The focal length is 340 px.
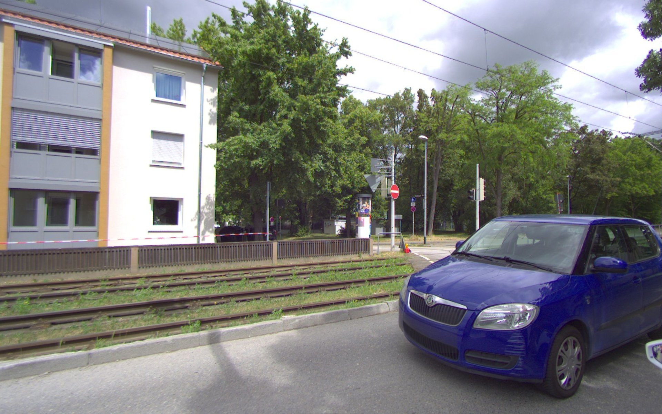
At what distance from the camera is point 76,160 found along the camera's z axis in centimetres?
1257

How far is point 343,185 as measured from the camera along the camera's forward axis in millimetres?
31279

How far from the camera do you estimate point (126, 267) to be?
29.6ft

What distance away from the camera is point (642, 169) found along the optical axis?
44.0 meters

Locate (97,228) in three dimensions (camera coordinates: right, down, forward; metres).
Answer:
(-8.91, 0.68, 12.78)

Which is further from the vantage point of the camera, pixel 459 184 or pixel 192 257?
pixel 459 184

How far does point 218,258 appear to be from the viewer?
33.8ft

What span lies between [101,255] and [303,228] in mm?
37958

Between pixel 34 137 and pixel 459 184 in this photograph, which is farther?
pixel 459 184

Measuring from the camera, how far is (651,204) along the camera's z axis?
53.1m

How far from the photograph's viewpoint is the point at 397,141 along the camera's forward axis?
36.8m

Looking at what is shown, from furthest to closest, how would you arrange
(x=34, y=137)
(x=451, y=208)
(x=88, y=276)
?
(x=451, y=208) → (x=34, y=137) → (x=88, y=276)

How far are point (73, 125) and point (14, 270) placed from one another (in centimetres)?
664

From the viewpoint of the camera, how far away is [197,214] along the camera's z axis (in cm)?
1493

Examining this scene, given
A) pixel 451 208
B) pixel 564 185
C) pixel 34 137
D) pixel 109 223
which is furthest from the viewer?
pixel 451 208

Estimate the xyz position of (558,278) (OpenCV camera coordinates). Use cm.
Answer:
(204, 60, 308)

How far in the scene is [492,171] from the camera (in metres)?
37.0

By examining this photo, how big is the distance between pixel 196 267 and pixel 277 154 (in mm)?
5663

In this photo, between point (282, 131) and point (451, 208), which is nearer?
point (282, 131)

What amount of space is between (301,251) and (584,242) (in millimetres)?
8750

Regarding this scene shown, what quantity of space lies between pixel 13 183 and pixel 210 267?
815cm

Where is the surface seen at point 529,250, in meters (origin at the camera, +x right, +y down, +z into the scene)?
(2.81, 0.57, 4.88)

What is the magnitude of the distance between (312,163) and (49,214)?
11070 mm
